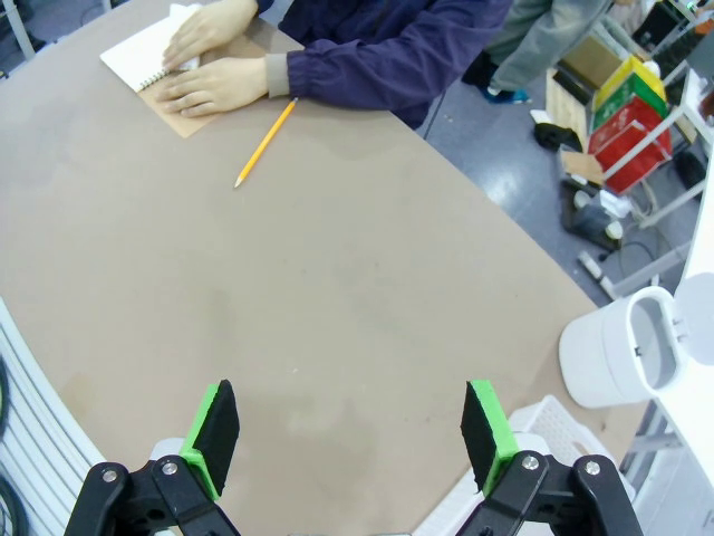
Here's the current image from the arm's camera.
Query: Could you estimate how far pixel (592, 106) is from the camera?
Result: 212.9 cm.
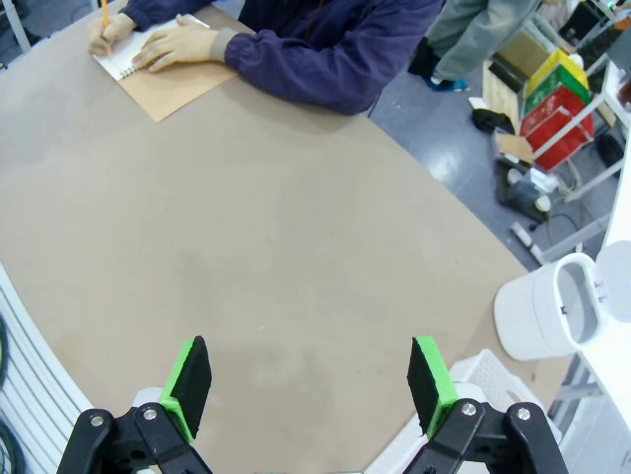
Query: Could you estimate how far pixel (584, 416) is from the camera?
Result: 125.6 cm.
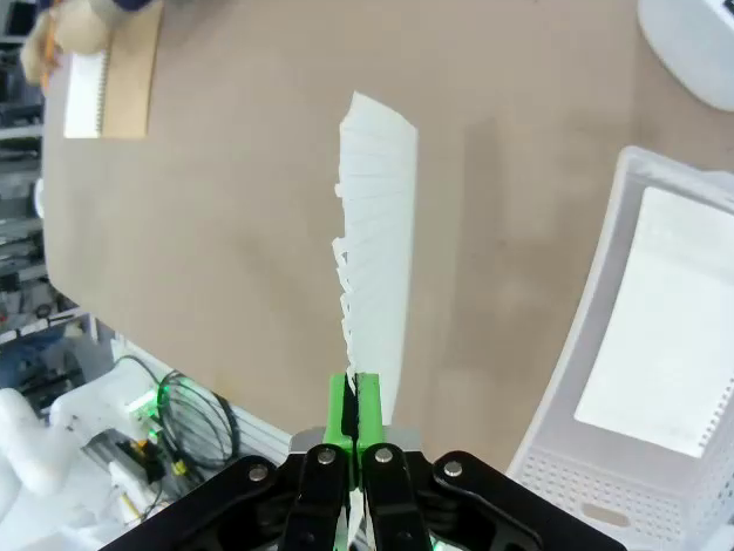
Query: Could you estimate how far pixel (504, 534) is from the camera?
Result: 7.6 cm.
